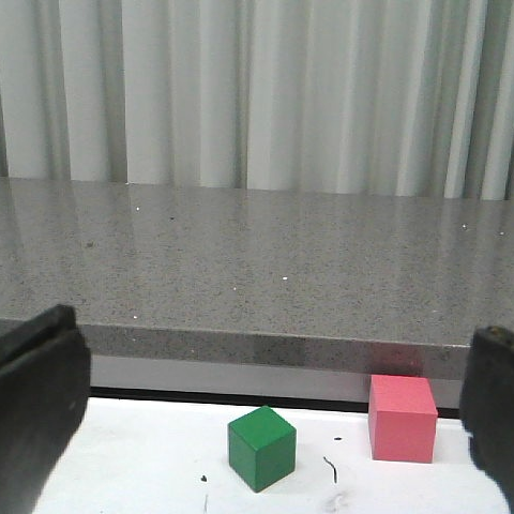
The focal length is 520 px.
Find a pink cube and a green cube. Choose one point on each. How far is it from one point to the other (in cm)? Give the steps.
Pink cube: pixel (403, 414), depth ~ 51.6 cm
Green cube: pixel (260, 436), depth ~ 49.4 cm
Difference across the image ~ 13.9 cm
Depth difference = 51.6 - 49.4 = 2.2 cm
Distance = sqrt(difference across the image**2 + depth difference**2) = sqrt(13.9**2 + 2.2**2) = 14.1 cm
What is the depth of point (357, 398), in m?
0.603
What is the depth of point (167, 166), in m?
1.222
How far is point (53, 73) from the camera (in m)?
1.176
